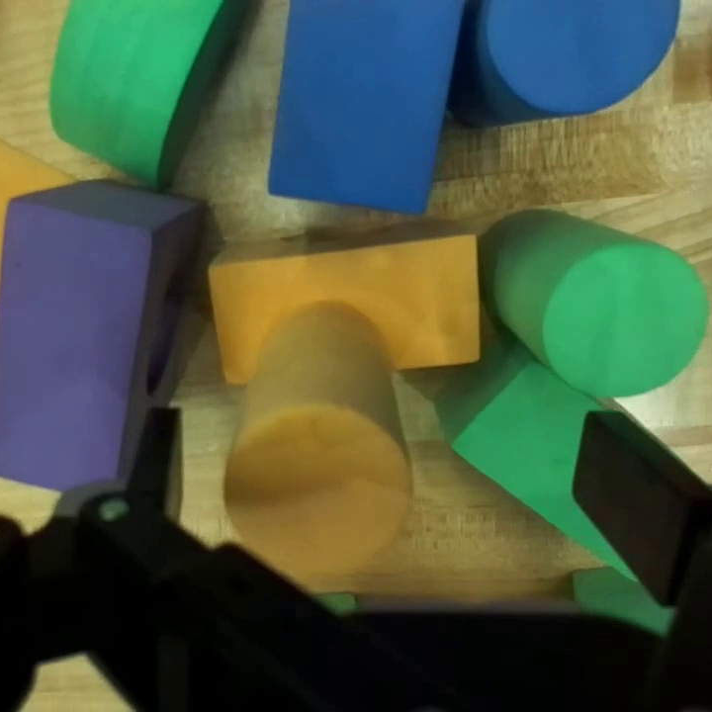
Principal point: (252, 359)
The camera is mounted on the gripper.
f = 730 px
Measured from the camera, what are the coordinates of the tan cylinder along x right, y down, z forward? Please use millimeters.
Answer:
13, 21, 143
